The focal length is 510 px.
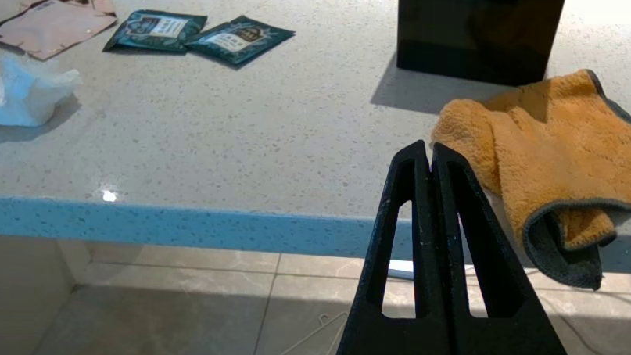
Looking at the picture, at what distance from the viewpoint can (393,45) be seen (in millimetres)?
489

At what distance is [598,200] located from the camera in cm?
28.4

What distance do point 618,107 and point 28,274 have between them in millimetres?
1191

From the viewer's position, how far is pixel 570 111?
382 mm

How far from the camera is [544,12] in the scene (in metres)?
0.376

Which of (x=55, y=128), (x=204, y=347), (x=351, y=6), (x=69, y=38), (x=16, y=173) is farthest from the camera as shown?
(x=204, y=347)

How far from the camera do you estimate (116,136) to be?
0.380 m

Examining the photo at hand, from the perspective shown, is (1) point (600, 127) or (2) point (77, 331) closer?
(1) point (600, 127)

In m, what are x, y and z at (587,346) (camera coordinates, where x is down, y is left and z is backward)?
(0.377, -0.604, -1.052)

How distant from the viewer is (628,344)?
1041 mm

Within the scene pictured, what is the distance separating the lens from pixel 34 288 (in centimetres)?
119.0

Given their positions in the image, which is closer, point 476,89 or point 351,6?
point 476,89

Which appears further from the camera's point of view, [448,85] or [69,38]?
[69,38]

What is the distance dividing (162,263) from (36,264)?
0.867 feet

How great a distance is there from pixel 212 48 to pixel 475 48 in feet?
0.756

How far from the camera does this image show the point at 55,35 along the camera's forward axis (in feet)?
1.622

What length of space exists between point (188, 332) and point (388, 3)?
90.1 centimetres

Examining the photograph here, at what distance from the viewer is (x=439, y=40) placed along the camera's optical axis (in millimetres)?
424

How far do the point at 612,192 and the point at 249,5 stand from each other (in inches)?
16.33

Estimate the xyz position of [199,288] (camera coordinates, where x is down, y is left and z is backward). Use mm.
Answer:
(266, 271, -1266)

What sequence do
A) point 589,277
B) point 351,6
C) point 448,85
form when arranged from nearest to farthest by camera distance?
point 589,277, point 448,85, point 351,6

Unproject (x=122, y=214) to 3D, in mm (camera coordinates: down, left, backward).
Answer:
(23, 116, -330)

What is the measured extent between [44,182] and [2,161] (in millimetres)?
41
